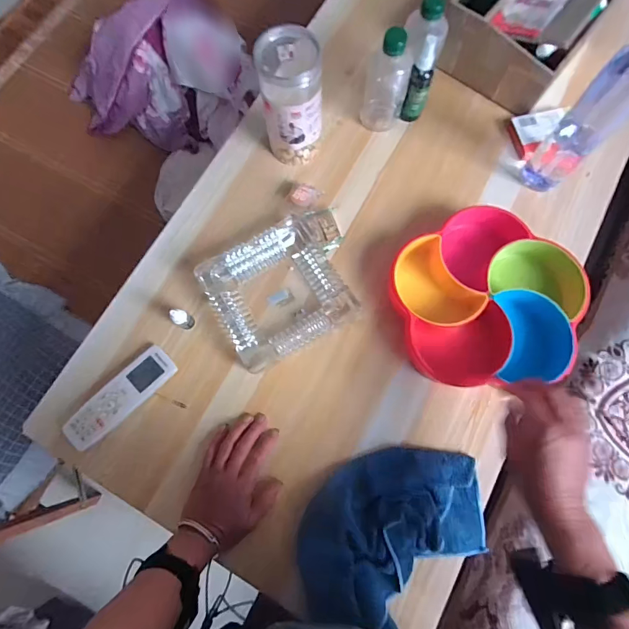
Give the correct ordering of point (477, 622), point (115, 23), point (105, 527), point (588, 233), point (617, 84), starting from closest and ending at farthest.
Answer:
point (617, 84)
point (588, 233)
point (477, 622)
point (115, 23)
point (105, 527)

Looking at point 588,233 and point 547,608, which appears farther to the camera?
point 588,233

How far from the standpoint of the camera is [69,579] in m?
1.076

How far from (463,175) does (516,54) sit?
179 millimetres

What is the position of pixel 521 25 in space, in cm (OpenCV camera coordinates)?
(31.4, -43.6, 57.0)

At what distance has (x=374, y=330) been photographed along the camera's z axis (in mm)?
547

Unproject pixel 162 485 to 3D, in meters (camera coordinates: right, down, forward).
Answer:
(-0.204, 0.229, 0.507)

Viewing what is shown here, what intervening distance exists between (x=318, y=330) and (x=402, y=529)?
0.900 ft

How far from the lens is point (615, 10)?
0.684m

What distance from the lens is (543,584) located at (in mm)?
366

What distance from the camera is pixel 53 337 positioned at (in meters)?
0.849

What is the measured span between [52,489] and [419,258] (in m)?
0.986

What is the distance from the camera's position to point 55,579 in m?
1.054

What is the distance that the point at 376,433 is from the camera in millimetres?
521

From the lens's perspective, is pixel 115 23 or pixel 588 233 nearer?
pixel 588 233

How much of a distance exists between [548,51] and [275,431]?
699 mm

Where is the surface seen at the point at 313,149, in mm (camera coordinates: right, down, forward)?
(-2, -273, 622)

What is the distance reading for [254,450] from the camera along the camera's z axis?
49.8cm

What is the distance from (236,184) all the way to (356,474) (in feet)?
1.555

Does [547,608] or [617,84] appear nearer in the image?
[547,608]

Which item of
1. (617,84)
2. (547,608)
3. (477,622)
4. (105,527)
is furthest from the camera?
(105,527)

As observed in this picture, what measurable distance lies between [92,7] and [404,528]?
164.8cm

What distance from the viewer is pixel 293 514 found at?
0.491m
